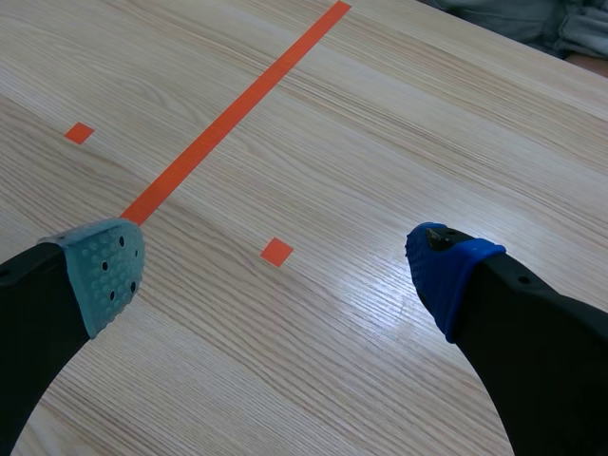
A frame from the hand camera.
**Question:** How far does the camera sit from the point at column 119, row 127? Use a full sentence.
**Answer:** The z-distance from the camera to the point at column 119, row 127 is 13.7 in.

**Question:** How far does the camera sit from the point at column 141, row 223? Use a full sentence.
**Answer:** The z-distance from the camera to the point at column 141, row 223 is 12.0 in.

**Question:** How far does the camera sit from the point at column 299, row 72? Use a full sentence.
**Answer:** The z-distance from the camera to the point at column 299, row 72 is 15.8 in.

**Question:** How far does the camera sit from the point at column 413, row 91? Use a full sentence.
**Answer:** The z-distance from the camera to the point at column 413, row 91 is 15.8 in.

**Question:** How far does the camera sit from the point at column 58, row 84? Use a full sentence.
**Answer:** The z-distance from the camera to the point at column 58, row 84 is 14.5 in.

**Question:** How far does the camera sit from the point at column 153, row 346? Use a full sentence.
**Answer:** The z-distance from the camera to the point at column 153, row 346 is 10.3 in.

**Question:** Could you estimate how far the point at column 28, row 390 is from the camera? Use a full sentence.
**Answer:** Along the camera's viewing axis, the point at column 28, row 390 is 3.1 in out.

